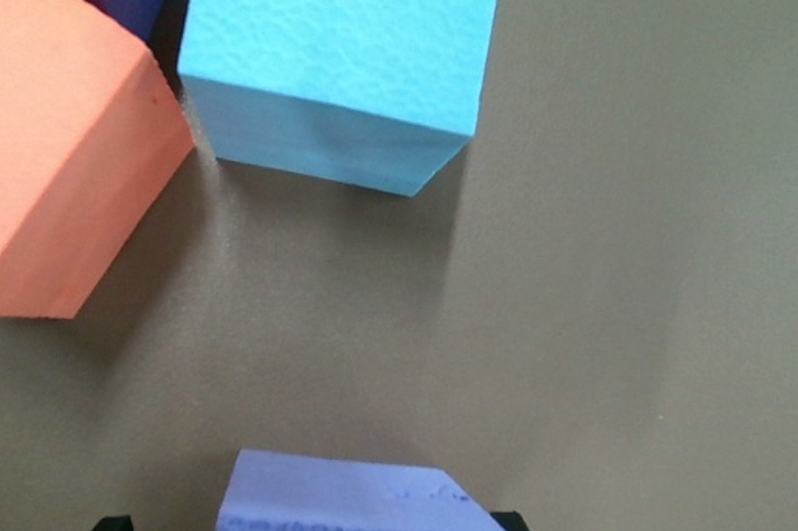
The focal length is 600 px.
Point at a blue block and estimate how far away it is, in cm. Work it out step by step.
Pixel: (333, 48)
Edges: (187, 18), (484, 68)
Span in pixels = √((484 − 187)² + (68 − 18)²) = 301 px
Physical span ≈ 5.8 cm
Depth = focal length × physical span / span in pixels = 600 × 5.8 / 301 = 11.6 cm
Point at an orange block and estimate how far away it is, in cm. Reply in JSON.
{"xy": [19, 126], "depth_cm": 11.0}
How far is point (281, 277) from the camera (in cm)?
17.2
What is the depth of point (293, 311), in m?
0.17
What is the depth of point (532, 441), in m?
0.18
